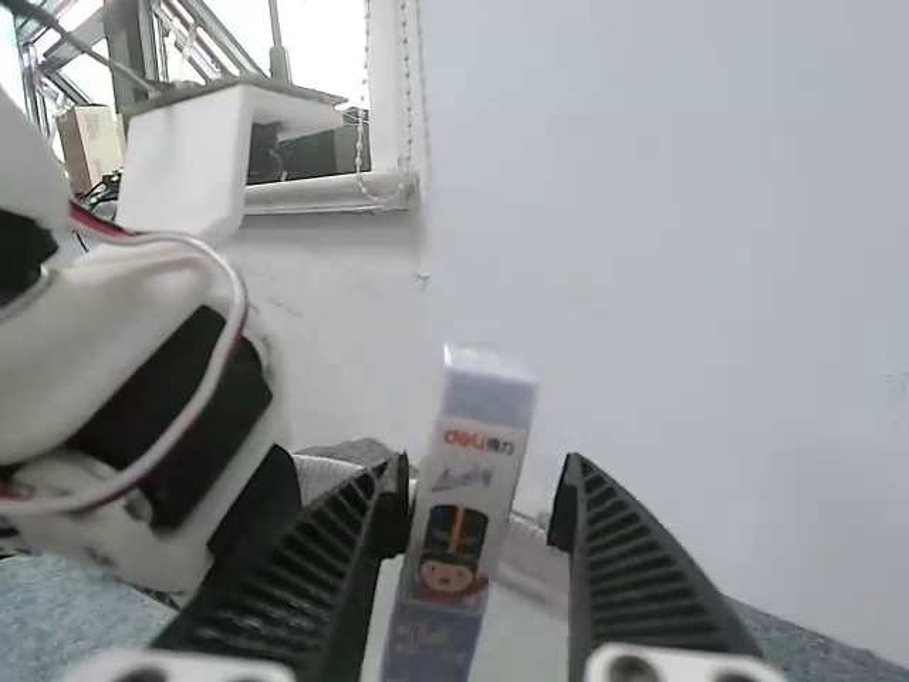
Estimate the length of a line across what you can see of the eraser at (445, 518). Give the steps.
Real size: about 1.7 cm
Edge pixels: (413, 512), (504, 531)
Size in pixels = sqrt((504 - 413)^2 + (531 - 512)^2) = 93 px
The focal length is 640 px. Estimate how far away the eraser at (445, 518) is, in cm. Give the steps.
Distance = focal length * real size / size in pixels = 640 * 1.7 / 93 = 11.7 cm
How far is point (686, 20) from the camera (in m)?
0.359
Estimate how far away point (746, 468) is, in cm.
38.6
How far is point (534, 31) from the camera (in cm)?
43.1
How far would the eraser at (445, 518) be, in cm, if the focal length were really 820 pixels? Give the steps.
Distance = focal length * real size / size in pixels = 820 * 1.7 / 93 = 15.0 cm
